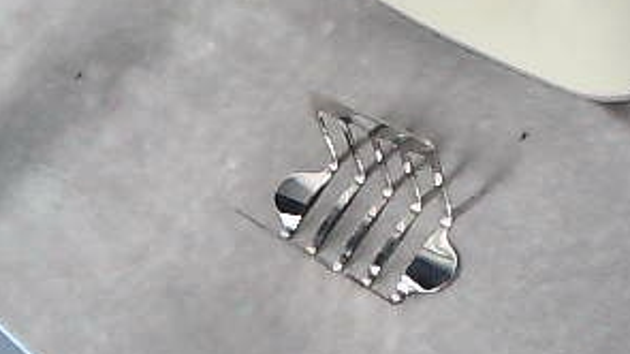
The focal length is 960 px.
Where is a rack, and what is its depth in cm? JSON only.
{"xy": [370, 207], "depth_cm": 50.2}
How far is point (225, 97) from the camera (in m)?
0.57
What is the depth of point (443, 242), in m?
0.48
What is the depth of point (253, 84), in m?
0.57
